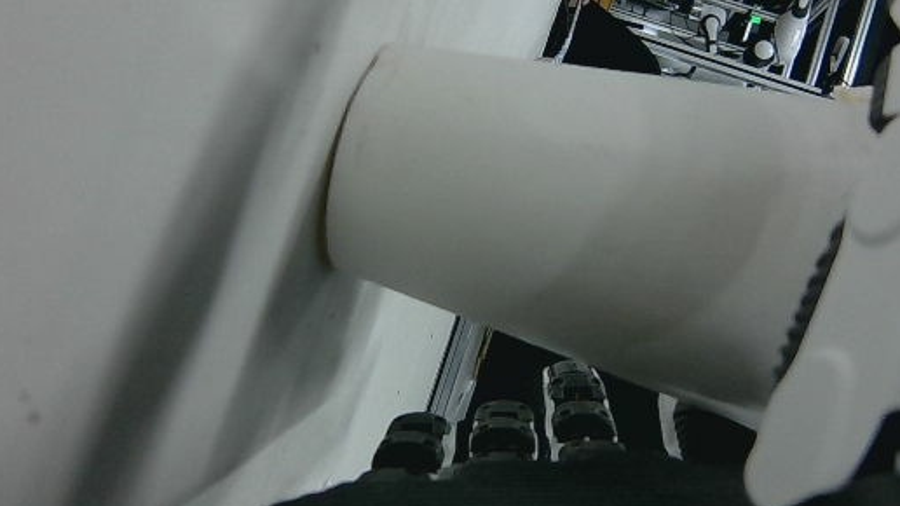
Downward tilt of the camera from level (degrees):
7
